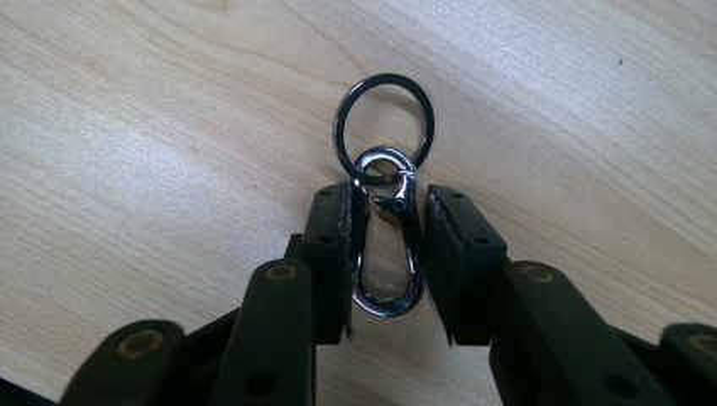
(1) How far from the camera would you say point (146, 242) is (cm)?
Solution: 11.2 cm.
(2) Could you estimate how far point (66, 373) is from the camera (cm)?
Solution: 11.9 cm.
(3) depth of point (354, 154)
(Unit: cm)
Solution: 10.5 cm.
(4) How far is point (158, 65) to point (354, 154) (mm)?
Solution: 62 mm.
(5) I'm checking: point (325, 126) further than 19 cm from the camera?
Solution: Nope.
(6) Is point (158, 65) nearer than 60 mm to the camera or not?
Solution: Nope.
